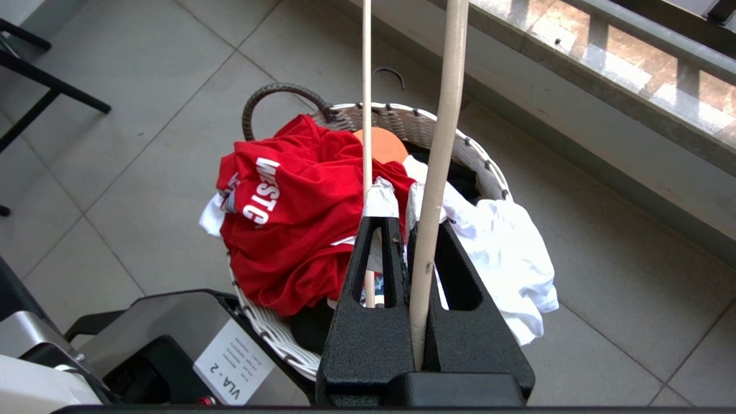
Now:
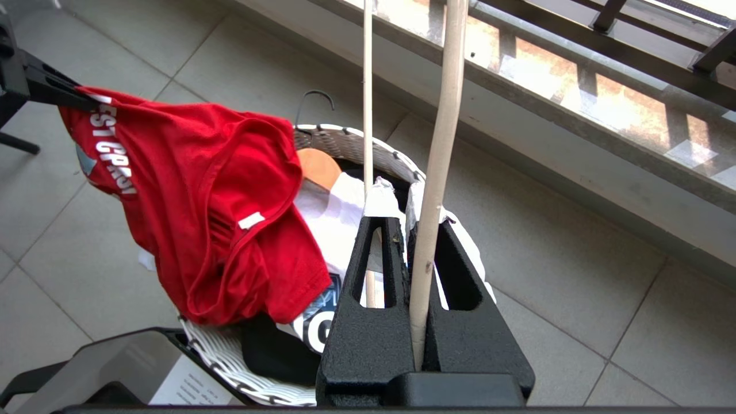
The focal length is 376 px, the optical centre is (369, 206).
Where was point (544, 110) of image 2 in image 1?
[631, 107]
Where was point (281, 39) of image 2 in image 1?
[346, 15]
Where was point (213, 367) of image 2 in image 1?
[262, 335]
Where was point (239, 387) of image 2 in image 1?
[286, 358]
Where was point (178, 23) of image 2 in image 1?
out of view
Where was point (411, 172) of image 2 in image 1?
[483, 161]
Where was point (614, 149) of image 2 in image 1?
[709, 157]
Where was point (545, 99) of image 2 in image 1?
[635, 95]
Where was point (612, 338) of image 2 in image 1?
[671, 361]
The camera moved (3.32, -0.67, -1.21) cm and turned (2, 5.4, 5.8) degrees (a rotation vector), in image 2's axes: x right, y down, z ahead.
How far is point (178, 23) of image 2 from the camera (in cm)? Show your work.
Same point in image 1: out of view, so can't triangulate
Depth ≈ 103.6 cm
